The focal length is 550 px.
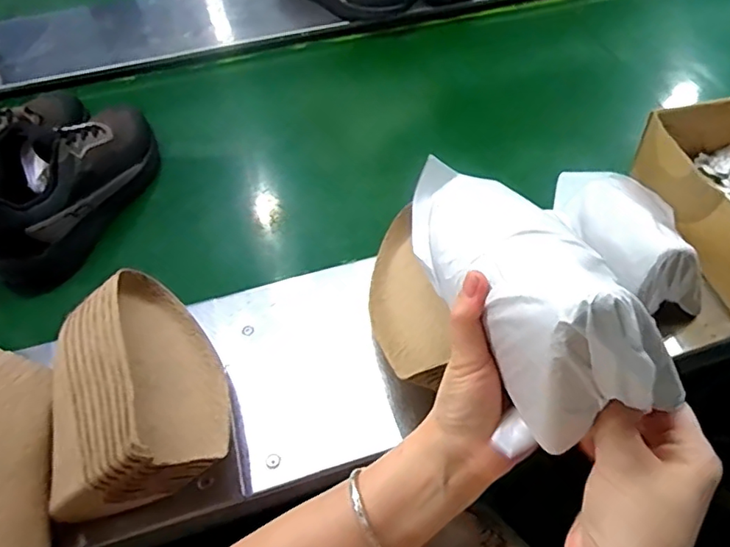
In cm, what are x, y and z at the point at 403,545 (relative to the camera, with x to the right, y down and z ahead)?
(2.4, 16.8, 34.2)

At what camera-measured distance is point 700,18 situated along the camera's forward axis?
1.030 meters

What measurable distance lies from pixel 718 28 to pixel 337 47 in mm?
711

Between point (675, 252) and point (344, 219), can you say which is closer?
point (675, 252)

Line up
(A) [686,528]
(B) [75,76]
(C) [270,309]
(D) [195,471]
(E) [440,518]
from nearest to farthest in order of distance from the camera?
(A) [686,528] < (E) [440,518] < (D) [195,471] < (C) [270,309] < (B) [75,76]

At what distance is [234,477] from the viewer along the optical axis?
52.1 centimetres

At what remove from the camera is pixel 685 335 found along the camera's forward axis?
58.6 cm

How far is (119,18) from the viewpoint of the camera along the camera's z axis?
3.622ft

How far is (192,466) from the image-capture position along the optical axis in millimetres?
475

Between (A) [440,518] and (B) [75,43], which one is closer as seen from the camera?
(A) [440,518]

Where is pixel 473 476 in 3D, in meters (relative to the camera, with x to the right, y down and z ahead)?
(0.066, 0.123, 0.333)

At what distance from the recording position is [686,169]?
0.611 metres

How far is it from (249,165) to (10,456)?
0.513m

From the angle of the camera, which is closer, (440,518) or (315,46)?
(440,518)

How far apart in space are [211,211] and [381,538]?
0.573 metres

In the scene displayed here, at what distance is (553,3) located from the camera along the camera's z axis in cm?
102.9

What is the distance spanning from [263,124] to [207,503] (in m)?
0.598

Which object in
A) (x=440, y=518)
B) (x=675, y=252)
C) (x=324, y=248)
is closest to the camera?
(x=440, y=518)

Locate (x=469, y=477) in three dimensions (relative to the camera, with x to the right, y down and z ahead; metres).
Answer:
(0.063, 0.124, 0.333)

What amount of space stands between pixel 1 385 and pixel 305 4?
3.066 ft

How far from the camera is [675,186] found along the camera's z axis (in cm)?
62.4

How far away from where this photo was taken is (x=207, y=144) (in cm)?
87.2

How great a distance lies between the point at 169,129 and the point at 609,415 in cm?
80.1
